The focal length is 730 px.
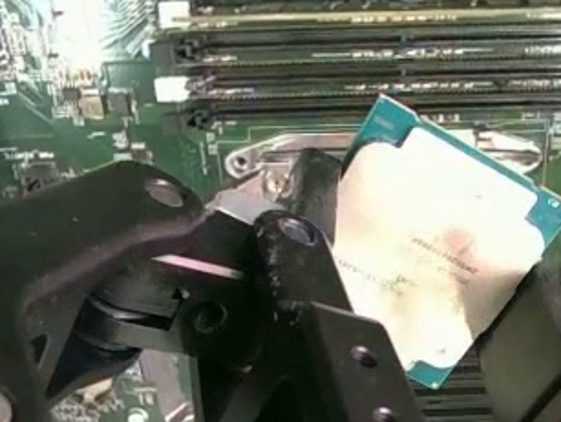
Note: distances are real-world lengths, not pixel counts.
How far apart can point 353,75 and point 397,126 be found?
0.097 m

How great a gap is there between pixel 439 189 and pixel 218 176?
12.3 cm

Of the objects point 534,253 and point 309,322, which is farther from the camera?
point 534,253

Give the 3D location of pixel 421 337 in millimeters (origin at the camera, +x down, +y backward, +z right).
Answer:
(27, -149, 30)

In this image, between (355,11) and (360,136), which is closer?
(360,136)

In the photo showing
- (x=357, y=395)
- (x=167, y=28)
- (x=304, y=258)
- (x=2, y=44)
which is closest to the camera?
(x=357, y=395)

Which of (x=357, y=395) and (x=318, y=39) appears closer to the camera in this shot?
(x=357, y=395)

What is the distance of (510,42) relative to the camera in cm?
22.0

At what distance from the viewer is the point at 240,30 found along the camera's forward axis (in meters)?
0.225

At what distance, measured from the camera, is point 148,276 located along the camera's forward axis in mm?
104

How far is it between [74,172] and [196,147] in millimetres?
43

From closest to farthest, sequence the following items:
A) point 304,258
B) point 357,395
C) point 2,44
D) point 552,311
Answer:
point 357,395 → point 304,258 → point 552,311 → point 2,44

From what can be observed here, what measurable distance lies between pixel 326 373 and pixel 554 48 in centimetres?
17.3

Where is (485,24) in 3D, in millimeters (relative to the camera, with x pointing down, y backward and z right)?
(-56, -218, 62)

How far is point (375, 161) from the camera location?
0.136m

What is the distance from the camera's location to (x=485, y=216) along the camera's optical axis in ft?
0.451

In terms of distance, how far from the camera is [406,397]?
0.081 metres

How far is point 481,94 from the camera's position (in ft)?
0.742

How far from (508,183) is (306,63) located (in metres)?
0.106

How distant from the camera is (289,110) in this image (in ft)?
0.768

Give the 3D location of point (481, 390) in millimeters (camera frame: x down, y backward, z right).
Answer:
(70, -270, 78)

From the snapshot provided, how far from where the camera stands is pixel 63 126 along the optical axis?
248mm

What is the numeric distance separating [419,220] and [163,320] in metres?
0.056
